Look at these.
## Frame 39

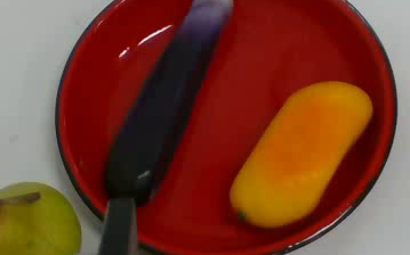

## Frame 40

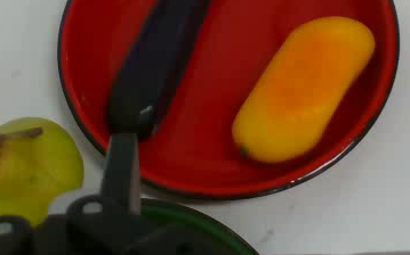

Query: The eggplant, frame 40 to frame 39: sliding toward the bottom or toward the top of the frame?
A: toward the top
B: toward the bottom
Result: B
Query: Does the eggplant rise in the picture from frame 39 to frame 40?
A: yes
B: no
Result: A
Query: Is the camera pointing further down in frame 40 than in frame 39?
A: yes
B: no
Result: A
